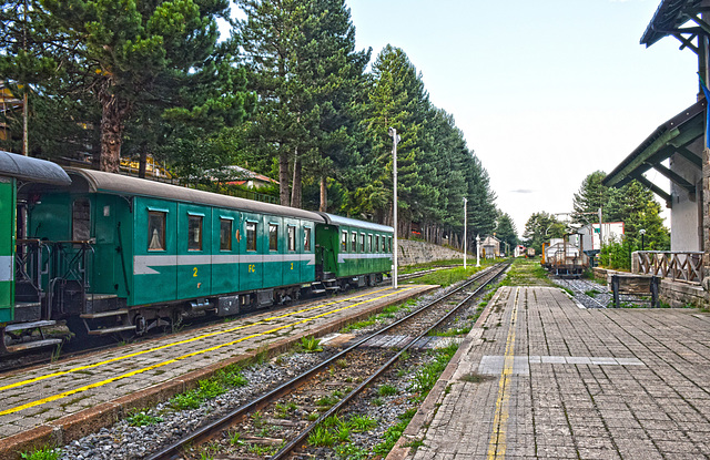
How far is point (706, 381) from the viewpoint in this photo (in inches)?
262

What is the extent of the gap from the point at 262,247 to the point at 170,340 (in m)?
4.71

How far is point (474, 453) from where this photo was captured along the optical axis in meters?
4.57

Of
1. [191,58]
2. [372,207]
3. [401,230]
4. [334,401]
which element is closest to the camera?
[334,401]

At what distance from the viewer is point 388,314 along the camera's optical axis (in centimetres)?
1576

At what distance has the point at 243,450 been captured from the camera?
5480 millimetres

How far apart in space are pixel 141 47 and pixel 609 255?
95.1ft

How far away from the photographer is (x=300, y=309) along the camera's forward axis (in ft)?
50.4

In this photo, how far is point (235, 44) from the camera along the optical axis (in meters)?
18.0

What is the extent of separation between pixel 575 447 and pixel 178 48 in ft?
48.9

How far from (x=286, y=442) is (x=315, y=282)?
1351cm

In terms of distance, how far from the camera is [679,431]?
492 cm

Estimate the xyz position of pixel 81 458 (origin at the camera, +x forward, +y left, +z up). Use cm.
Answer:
(507, 258, -215)

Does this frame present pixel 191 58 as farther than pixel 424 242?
No

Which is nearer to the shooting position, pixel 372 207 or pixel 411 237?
pixel 372 207

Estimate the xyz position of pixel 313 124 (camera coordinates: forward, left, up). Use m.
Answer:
(26.69, 2.06, 5.23)

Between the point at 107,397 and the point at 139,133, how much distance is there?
16285 mm

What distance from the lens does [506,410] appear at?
18.8ft

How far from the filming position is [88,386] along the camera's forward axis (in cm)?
672

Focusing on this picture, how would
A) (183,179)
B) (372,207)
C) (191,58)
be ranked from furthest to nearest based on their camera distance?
(372,207) → (183,179) → (191,58)

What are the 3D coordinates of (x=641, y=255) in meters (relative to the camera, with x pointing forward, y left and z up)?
(20.48, -10.92, -0.97)

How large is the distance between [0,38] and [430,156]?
39793 millimetres

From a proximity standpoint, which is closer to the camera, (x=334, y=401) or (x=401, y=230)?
(x=334, y=401)
